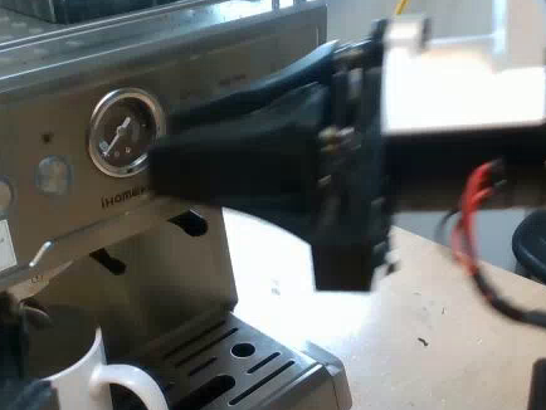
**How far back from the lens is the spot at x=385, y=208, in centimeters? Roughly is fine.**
25

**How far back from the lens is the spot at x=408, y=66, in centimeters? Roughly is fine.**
26

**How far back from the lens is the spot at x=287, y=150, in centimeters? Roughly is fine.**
27

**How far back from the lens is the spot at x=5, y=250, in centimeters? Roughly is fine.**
35

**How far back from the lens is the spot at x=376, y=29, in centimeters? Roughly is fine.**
27

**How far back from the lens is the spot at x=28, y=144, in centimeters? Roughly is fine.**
35

